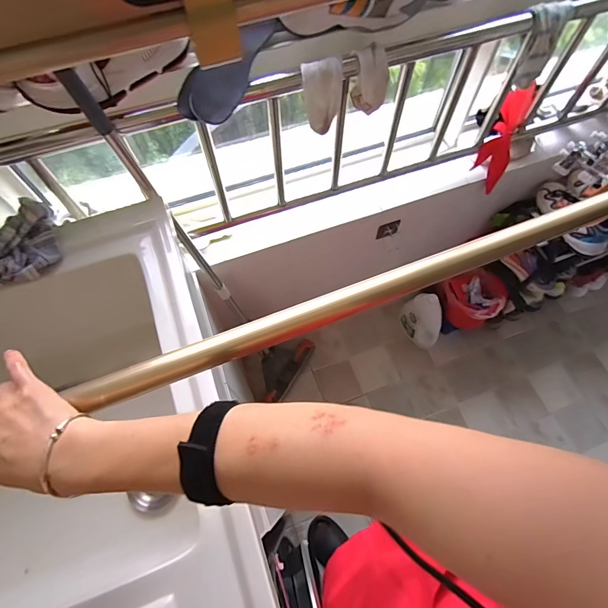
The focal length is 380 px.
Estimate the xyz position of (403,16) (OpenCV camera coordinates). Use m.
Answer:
(0.167, -0.481, 0.635)

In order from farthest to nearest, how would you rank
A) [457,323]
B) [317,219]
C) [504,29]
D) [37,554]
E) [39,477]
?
[457,323] > [317,219] > [504,29] > [37,554] > [39,477]

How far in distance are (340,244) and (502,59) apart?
0.627 metres

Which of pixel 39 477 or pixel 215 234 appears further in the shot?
pixel 215 234

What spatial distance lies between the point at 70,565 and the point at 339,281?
0.938 m

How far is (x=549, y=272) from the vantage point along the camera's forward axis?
1.241 meters

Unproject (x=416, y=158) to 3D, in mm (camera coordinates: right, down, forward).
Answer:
(295, -380, 993)

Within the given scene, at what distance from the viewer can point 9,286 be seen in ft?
2.069

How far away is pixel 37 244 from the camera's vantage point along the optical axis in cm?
62.9

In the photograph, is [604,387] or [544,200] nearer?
[544,200]

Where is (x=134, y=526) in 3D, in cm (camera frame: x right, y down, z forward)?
(-33.8, 44.5, 75.8)

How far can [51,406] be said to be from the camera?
1.005 feet

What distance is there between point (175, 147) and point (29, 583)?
3.188ft

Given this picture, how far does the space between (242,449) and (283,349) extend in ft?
4.179

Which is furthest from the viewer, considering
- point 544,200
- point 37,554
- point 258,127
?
point 544,200

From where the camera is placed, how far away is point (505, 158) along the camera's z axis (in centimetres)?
105.5

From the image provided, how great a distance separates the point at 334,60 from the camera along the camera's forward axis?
63.8 centimetres

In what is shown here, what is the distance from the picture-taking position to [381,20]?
0.636 m

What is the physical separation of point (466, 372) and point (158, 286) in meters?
1.401

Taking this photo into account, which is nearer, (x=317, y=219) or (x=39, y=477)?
(x=39, y=477)

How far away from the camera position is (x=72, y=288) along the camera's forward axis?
0.696 metres

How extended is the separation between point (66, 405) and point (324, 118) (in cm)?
59.2

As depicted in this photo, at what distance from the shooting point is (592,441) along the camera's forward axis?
148.1 cm
